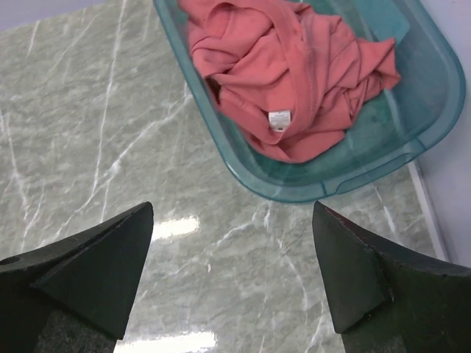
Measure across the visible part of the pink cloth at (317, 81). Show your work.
True size ≈ 22.3 cm
Opposite edges: (210, 81), (398, 81)
Size in the image = 398 − 210 = 188 px
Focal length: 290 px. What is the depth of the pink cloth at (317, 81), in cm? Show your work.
Depth = focal length × true size ÷ size in the image = 290 × 22.3 ÷ 188 = 34.4 cm
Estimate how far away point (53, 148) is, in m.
0.412
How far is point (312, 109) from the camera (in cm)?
31.9
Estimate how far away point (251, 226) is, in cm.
35.6
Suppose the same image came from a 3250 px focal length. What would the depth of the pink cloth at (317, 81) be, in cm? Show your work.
Depth = focal length × true size ÷ size in the image = 3250 × 22.3 ÷ 188 = 385.5 cm
